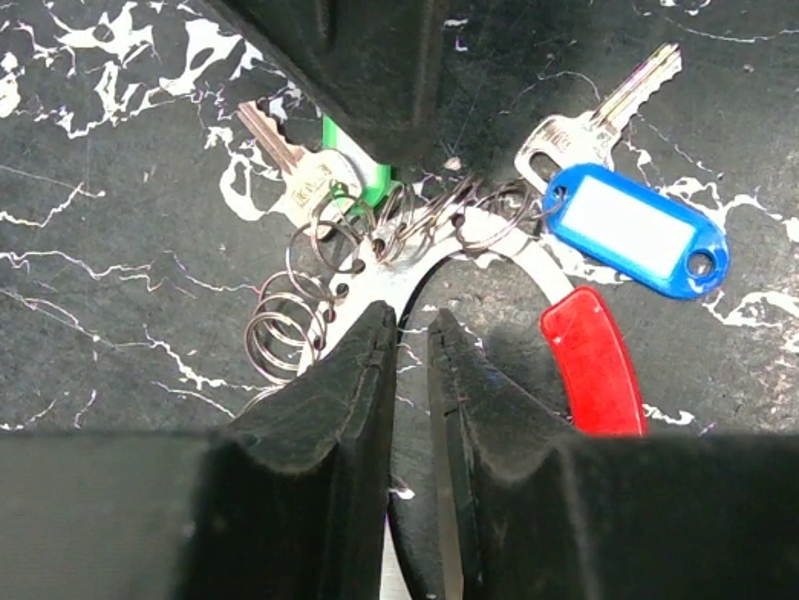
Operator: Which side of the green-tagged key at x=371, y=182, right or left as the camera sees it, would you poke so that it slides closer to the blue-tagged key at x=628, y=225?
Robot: left
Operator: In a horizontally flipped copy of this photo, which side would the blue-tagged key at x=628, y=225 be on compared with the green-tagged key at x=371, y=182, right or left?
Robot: left
